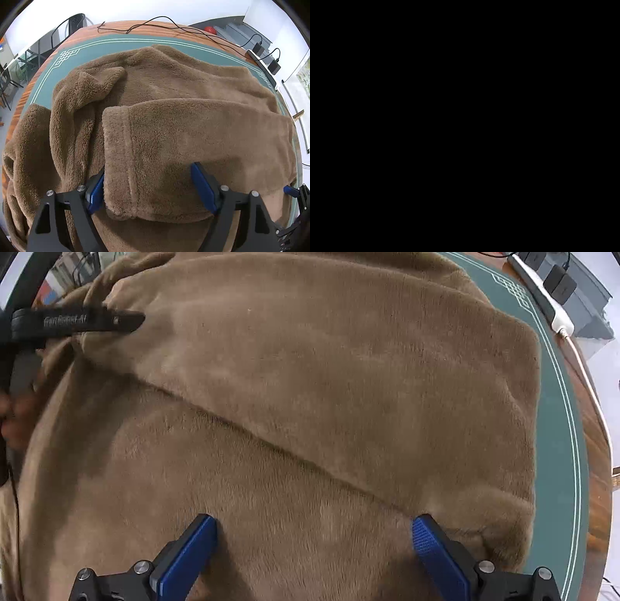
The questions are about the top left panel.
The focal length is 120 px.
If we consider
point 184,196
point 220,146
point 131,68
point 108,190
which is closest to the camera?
point 108,190

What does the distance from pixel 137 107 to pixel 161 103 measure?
0.024 m

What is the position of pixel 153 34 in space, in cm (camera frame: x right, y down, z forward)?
(0.2, -31.8, 28.6)

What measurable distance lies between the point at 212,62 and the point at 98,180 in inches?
12.81

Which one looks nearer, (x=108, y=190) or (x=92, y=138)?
(x=108, y=190)

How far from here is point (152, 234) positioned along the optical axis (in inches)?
3.51

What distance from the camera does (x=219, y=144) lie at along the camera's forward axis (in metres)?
0.120

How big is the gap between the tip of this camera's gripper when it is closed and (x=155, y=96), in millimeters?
80

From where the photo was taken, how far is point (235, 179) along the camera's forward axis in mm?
108

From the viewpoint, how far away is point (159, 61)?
0.157m

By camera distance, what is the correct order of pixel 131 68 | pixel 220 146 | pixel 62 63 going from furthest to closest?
1. pixel 62 63
2. pixel 131 68
3. pixel 220 146

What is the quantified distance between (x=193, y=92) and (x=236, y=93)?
0.091 m

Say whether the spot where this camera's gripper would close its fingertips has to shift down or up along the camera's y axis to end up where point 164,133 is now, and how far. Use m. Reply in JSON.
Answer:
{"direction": "up", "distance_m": 0.034}

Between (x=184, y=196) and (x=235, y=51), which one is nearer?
(x=184, y=196)

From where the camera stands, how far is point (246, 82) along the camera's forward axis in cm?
16.7

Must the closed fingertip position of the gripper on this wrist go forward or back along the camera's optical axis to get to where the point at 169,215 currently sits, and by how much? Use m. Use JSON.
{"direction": "back", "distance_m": 0.043}

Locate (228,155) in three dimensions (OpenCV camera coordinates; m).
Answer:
(0.089, 0.028, 0.118)

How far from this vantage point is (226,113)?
13.0 centimetres

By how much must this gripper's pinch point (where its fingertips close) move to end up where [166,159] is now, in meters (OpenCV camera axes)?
(0.012, -0.009, -0.022)

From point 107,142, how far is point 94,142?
3.0cm

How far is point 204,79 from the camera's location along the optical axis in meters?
0.164

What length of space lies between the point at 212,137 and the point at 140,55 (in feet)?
0.506

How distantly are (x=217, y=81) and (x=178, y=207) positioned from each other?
0.194m

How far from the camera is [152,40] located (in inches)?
10.28

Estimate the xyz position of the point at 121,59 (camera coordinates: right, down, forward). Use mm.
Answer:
(-48, -111, 151)

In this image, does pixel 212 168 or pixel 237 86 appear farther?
pixel 237 86

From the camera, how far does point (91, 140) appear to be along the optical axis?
0.115 meters
